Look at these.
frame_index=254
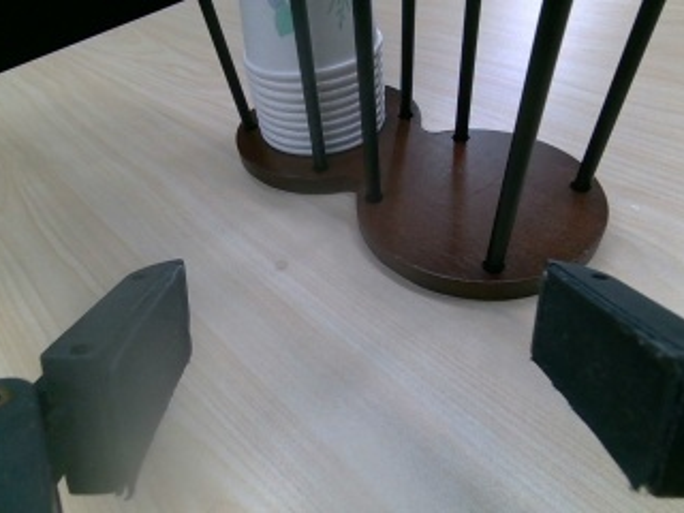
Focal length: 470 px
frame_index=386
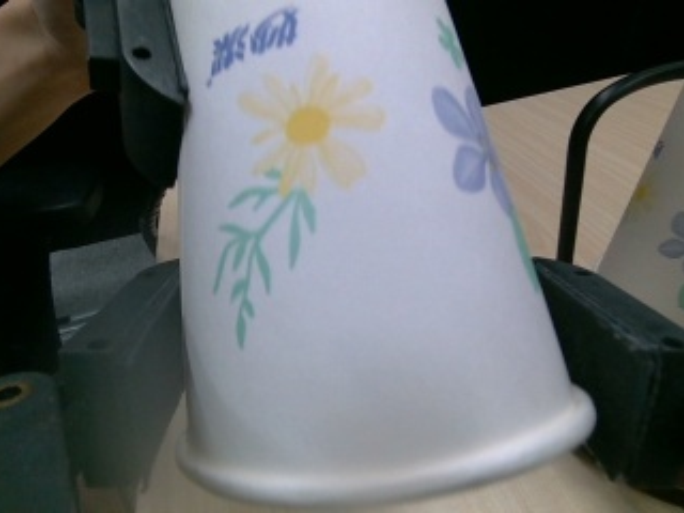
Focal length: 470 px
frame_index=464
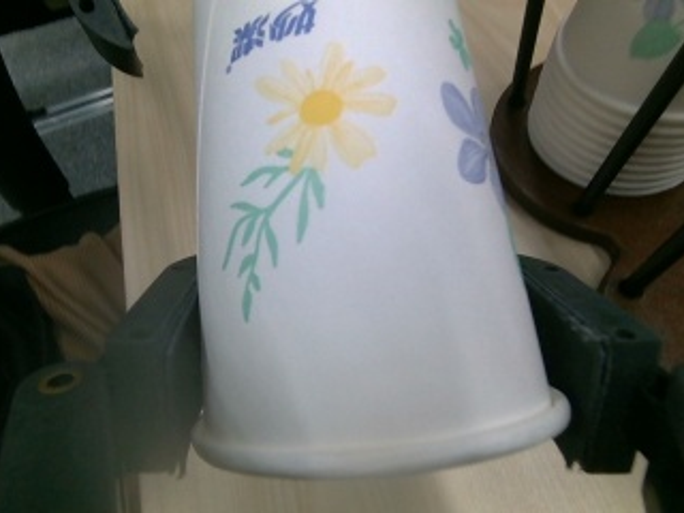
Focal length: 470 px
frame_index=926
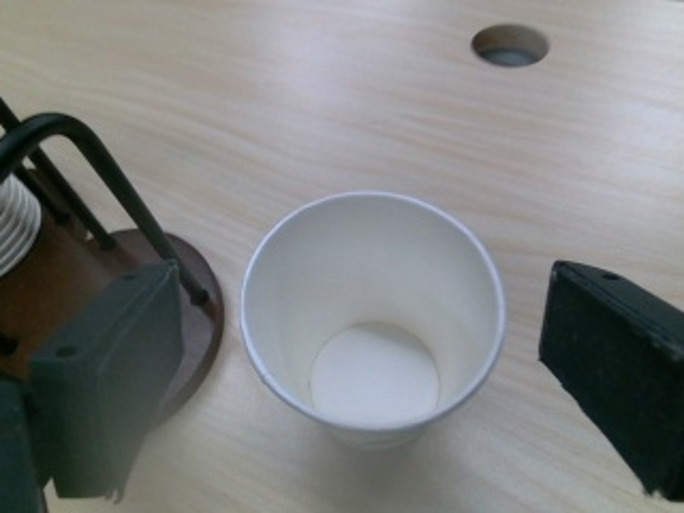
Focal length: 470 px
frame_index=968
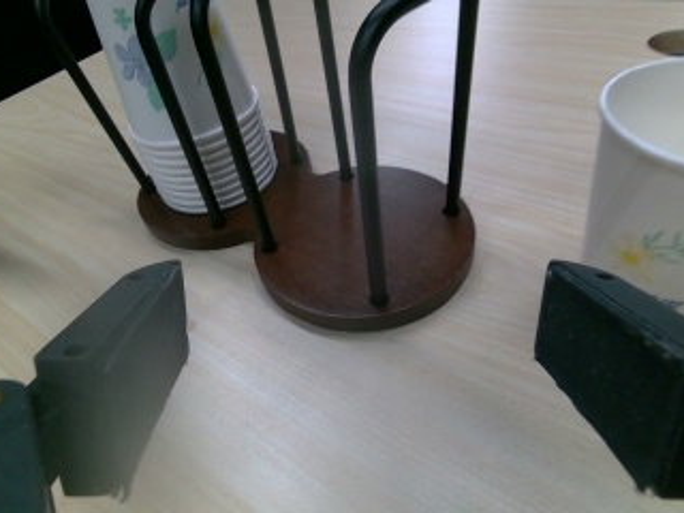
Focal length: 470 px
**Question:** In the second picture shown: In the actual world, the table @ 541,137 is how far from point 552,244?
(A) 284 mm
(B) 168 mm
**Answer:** B

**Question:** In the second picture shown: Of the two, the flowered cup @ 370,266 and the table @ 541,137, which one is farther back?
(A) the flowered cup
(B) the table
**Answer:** B

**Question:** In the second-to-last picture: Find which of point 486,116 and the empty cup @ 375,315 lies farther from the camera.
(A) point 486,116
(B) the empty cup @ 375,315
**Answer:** A

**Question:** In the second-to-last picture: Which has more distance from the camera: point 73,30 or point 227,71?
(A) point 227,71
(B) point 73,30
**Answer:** B

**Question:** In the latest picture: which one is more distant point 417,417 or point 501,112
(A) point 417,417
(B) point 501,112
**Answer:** B

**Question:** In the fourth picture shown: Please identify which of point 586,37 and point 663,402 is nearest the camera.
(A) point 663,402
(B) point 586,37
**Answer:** A

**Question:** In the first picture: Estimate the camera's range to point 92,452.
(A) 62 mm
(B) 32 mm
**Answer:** A

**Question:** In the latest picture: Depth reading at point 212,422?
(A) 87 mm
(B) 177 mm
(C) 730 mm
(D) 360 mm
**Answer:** B

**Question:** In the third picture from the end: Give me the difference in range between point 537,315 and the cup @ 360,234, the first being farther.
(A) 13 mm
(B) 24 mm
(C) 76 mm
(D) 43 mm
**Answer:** B

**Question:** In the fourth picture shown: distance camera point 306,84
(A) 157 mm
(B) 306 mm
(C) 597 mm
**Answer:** B

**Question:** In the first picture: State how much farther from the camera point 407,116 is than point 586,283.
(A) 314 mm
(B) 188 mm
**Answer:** B

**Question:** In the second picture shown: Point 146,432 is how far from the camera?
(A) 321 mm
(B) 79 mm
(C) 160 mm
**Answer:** B

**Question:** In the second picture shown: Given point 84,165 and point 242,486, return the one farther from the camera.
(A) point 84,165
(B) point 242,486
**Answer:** A

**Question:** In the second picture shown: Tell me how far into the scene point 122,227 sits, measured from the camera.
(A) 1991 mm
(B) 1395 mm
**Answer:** B

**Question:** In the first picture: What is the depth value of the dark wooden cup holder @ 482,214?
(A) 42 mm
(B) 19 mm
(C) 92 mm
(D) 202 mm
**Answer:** D

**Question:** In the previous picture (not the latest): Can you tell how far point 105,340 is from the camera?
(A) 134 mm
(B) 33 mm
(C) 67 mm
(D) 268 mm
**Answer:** C

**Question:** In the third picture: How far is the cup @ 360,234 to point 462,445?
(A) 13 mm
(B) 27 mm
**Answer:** B

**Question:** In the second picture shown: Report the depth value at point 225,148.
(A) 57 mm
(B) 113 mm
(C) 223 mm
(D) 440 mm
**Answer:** A

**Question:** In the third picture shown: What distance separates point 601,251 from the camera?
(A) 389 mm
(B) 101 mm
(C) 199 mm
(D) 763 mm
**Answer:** C

